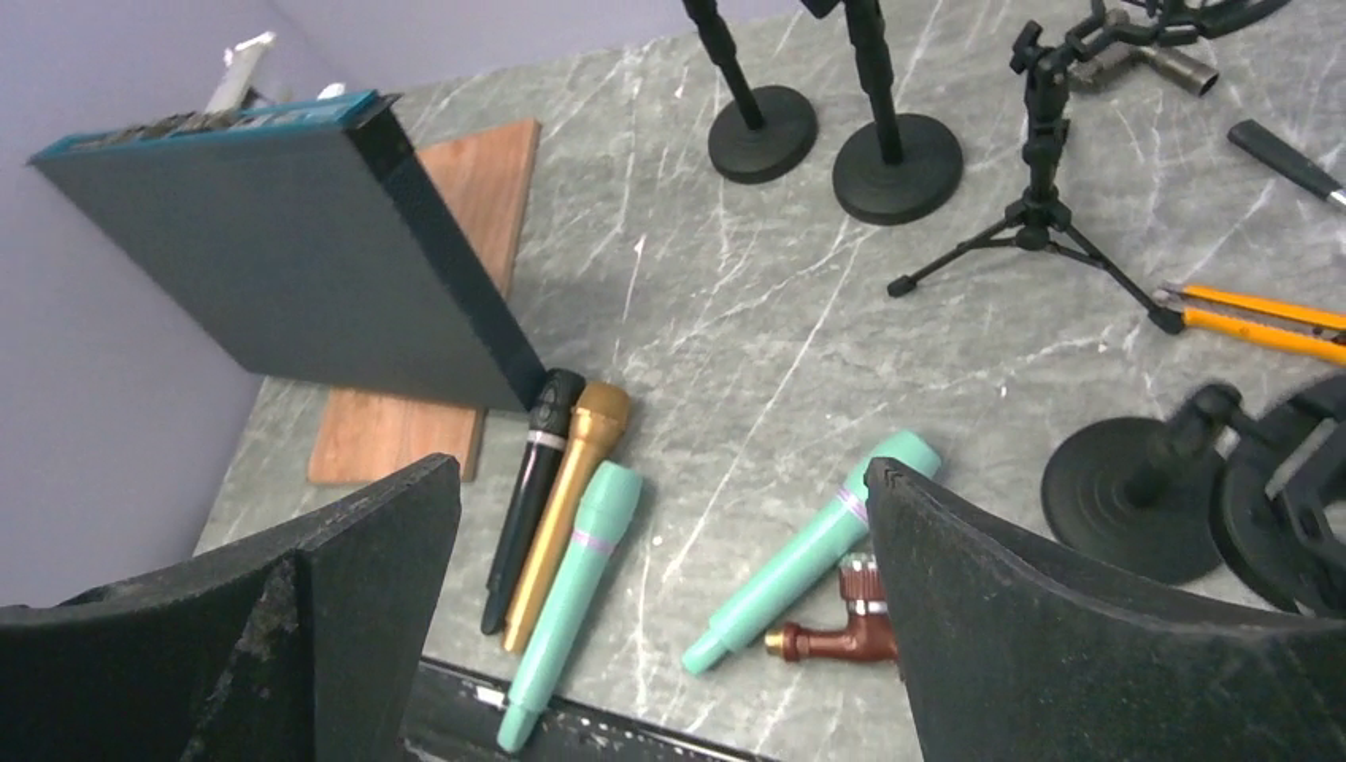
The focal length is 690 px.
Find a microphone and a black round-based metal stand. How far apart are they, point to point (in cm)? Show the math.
Microphone: pixel (548, 419), depth: about 60.8 cm
Black round-based metal stand: pixel (754, 154), depth: about 65.8 cm
Gap in the image plane: about 31.2 cm
Depth gap = 65.8 - 60.8 = 5.0 cm
Total distance = sqrt(gap in the image plane^2 + depth gap^2) = sqrt(31.2^2 + 5.0^2) = 31.6 cm
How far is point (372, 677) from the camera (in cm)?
10.8
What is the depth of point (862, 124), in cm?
64.1
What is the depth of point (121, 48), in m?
0.747
